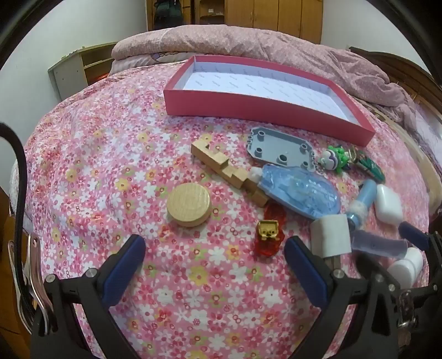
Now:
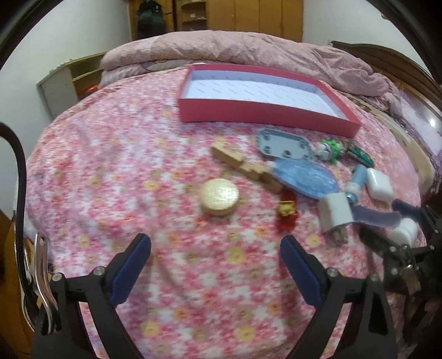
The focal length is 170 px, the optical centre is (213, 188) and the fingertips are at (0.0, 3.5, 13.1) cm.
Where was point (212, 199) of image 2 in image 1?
[180, 207]
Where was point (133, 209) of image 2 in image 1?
[102, 208]
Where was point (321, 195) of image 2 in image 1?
[318, 214]
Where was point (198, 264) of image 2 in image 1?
[155, 278]
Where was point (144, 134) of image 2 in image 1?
[129, 127]
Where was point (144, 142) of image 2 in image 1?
[126, 135]
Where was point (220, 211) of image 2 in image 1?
[186, 222]
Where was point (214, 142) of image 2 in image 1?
[198, 139]
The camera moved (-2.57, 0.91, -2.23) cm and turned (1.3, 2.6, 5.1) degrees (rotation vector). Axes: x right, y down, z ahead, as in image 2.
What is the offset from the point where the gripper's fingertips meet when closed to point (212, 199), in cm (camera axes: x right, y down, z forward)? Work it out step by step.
Match in image 1: (180, 207)
Lens distortion: small
Without the rotation = (180, 207) rotated by (-1.3, -2.6, -5.1) degrees = (174, 214)
Disparity in x = 174 - 212 = -38 px
Pixels from centre = 174 - 213 = -39 px
Depth = (focal length × move right - pixels from centre × move ahead) / disparity = (170 × (-2.57) - (-39) × (-2.23)) / (-38) = (-436.9 - 86.97) / (-38) = -523.87 / (-38) = 13.8 cm
Right of the camera = (x - centre x) × depth / focal length = (212 - 213) × 13.8 / 170 = -0.1 cm
Down from the camera = (y - centre y) × depth / focal length = (199 - 188) × 13.8 / 170 = 0.9 cm
Offset = (right, down, depth) - fingertips = (-0.1, 0.9, 13.8) - (0.0, 3.5, 13.1) = (-0.1, -2.6, 0.7) cm
Is that point where the fingertips would close? no
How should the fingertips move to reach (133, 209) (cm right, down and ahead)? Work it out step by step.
Match in image 1: (102, 208)
Lens distortion: too large to triangulate
Depth by eye ≈ 13.7 cm
Right of the camera ≈ -7.1 cm
Down from the camera ≈ 1.9 cm
Offset = (right, down, depth) - fingertips = (-7.1, 1.9, 13.7) - (0.0, 3.5, 13.1) = (-7.1, -1.6, 0.6) cm
Is that point where the fingertips would close? no
